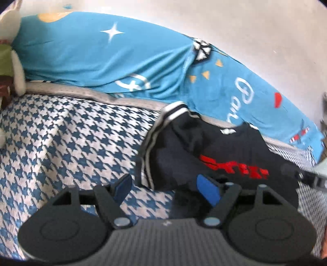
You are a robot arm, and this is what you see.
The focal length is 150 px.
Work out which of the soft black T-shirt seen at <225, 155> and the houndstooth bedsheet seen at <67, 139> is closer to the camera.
the houndstooth bedsheet
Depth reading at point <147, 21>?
around 31.0 centimetres
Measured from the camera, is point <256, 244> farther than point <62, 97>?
no
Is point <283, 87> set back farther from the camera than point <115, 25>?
yes
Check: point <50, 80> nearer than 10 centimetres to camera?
no
